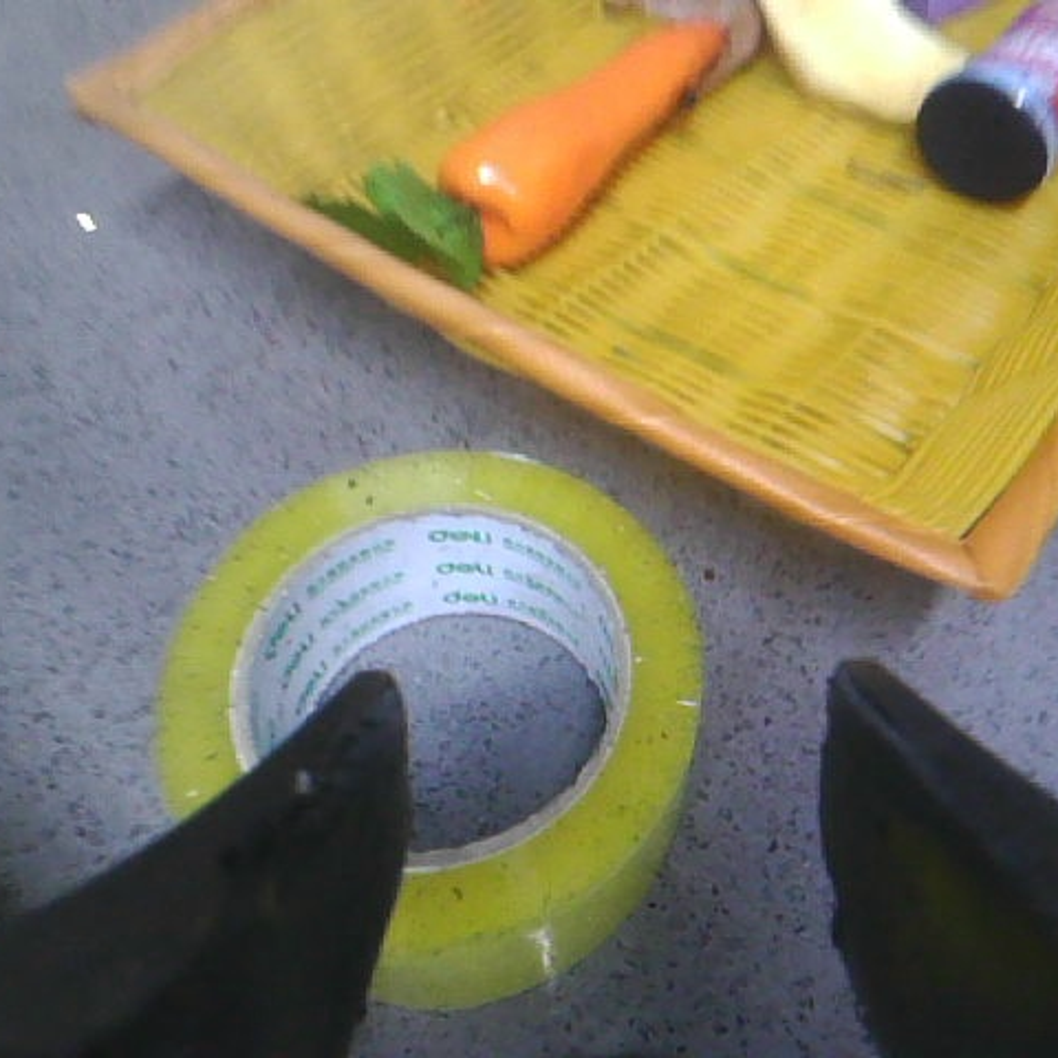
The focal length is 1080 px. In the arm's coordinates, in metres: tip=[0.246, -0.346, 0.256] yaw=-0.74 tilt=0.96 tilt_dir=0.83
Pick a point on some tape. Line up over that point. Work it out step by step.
Tape: at (662, 664)
Spot straight below the gripper: (574, 1019)
Gap right in the picture ≈ 0.015 m
Gap up in the picture ≈ 0.058 m
Picture right, in the arm's axes = (cos(yaw), sin(yaw)) = (cos(-0.74), sin(-0.74)) = (0.738, -0.674)
Picture up, in the arm's axes = (-sin(yaw), cos(yaw)) = (0.674, 0.738)
Move = gap right · picture right + gap up · picture up = 0.015 · (0.738, -0.674) + 0.058 · (0.674, 0.738) = (0.050, 0.033) m
Target = tip + move = (0.246, -0.346) + (0.050, 0.033) = (0.296, -0.313) m
Distance to move = √(0.050² + 0.033²) = 0.060 m
Lined up before the move (within 0.02 m)? 0.060 ≥ 0.02, so no
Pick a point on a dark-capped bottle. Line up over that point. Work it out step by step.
Dark-capped bottle: at (1037, 91)
Spot straight below the gripper: (574, 1019)
Gap right in the picture ≈ 0.133 m
Gap up in the picture ≈ 0.256 m
Picture right, in the arm's axes = (cos(yaw), sin(yaw)) = (cos(-0.74), sin(-0.74)) = (0.738, -0.674)
Picture up, in the arm's axes = (-sin(yaw), cos(yaw)) = (0.674, 0.738)
Move = gap right · picture right + gap up · picture up = 0.133 · (0.738, -0.674) + 0.256 · (0.674, 0.738) = (0.271, 0.099) m
Target = tip + move = (0.246, -0.346) + (0.271, 0.099) = (0.517, -0.247) m
Distance to move = √(0.271² + 0.099²) = 0.289 m
Lined up before the move (within 0.02 m)? 0.289 ≥ 0.02, so no
